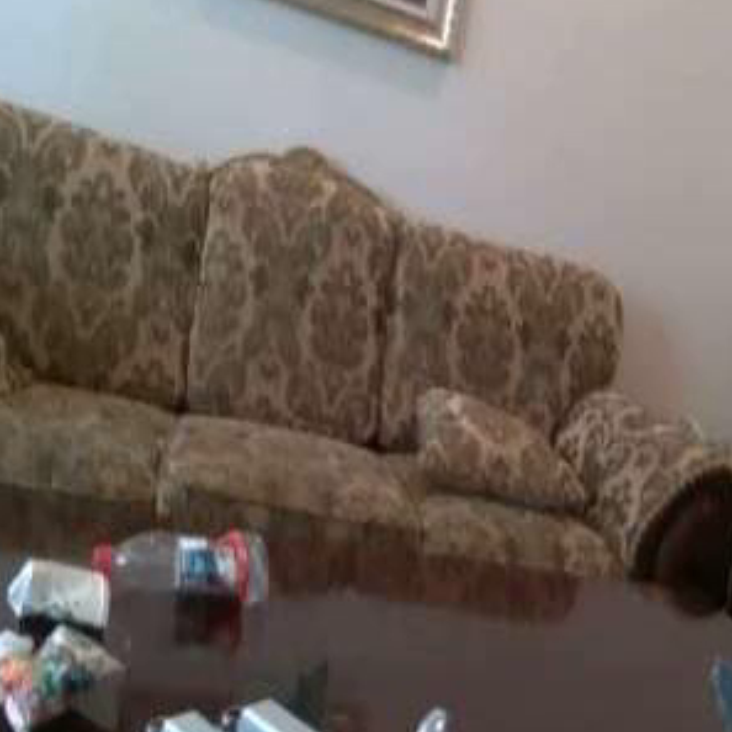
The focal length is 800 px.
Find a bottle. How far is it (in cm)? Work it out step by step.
Location: (227, 565)
Opposite edges: (96, 548), (267, 570)
Size in the image = √((267 - 96)² + (570 - 548)²) = 172 px
Real size ≈ 22.0 cm
Distance from the camera = focal length × real size / size in the image = 800 × 22.0 / 172 = 102.3 cm
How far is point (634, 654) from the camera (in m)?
1.32
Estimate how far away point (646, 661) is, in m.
1.32
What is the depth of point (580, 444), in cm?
246.8
